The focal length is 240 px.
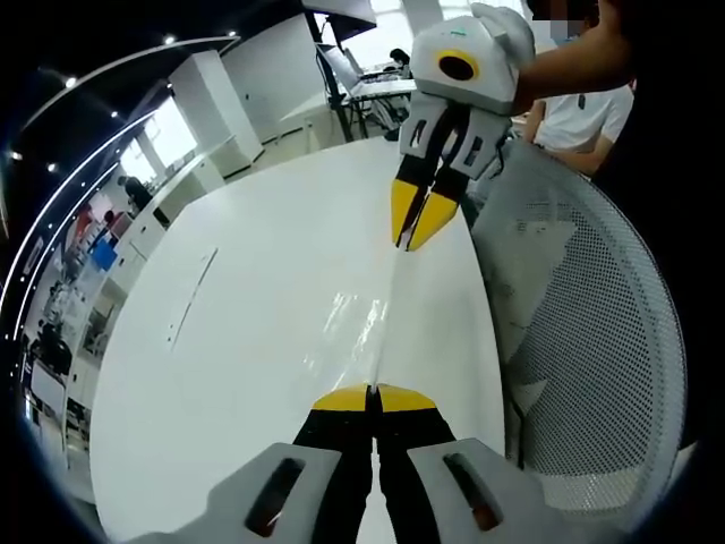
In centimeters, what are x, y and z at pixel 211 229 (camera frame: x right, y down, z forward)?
(-49.8, -13.4, 63.4)

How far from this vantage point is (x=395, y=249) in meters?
0.369

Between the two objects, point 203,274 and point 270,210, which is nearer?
point 203,274

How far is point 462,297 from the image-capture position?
28.9 cm

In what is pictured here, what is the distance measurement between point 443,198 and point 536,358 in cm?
19.8

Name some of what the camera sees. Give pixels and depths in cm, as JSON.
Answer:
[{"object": "table", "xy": [227, 340], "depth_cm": 34.2}]

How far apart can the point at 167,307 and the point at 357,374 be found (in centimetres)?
54.9

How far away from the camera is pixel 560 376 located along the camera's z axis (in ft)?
0.525

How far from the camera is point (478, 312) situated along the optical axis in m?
0.269

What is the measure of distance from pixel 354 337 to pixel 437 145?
235mm

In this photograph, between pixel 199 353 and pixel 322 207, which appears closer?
pixel 199 353

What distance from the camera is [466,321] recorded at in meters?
0.267

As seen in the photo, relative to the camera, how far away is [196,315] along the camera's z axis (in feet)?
1.323

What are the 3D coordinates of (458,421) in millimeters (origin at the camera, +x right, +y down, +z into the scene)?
(92, 154, 200)

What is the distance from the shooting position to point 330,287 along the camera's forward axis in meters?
0.356

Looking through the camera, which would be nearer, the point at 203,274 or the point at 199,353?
the point at 199,353

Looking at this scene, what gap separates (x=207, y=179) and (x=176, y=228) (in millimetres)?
2012

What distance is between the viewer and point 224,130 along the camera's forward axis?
2.812m
